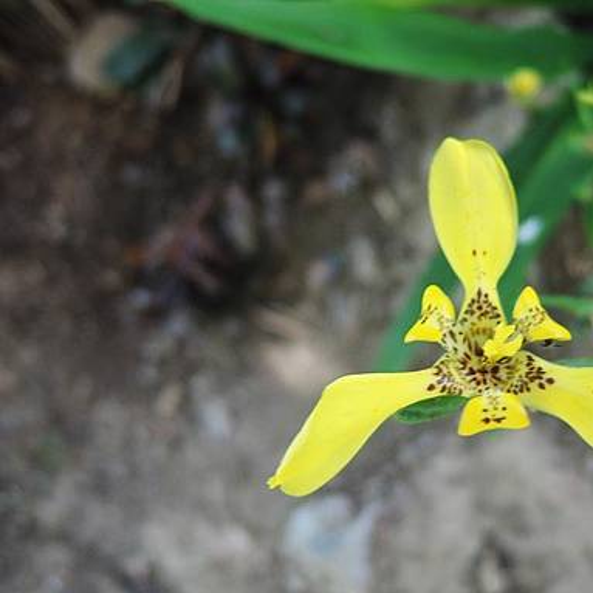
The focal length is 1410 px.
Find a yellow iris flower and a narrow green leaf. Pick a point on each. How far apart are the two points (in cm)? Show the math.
Yellow iris flower: at (500, 356), depth ≈ 26.0 cm
Narrow green leaf: at (547, 202), depth ≈ 33.1 cm
Gap in the image plane ≈ 3.8 cm
Depth gap = 33.1 - 26.0 = 7.1 cm
Total distance = √(gap in the image plane² + depth gap²) = √(3.8² + 7.1²) = 8.1 cm
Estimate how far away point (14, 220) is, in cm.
45.1
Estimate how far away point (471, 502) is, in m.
0.402
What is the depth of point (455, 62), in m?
0.343
